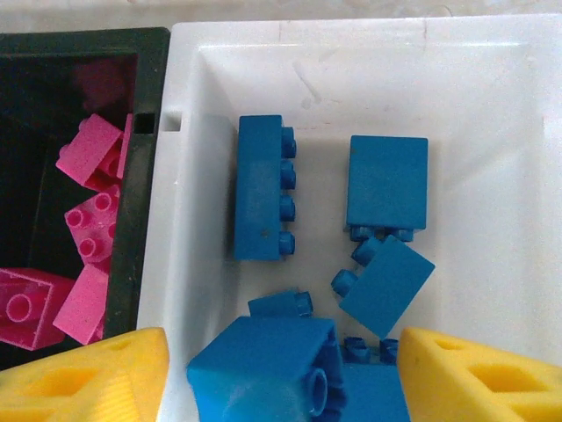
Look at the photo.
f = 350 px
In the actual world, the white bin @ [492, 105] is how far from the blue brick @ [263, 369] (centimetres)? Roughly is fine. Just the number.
11

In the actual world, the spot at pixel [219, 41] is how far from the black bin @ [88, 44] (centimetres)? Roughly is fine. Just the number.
5

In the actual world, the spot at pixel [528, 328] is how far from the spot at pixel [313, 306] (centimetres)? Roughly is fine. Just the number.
9

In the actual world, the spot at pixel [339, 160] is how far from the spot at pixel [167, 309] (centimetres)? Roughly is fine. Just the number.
12

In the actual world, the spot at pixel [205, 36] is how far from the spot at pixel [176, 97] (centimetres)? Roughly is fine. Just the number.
2

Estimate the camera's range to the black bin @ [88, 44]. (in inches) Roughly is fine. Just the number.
5

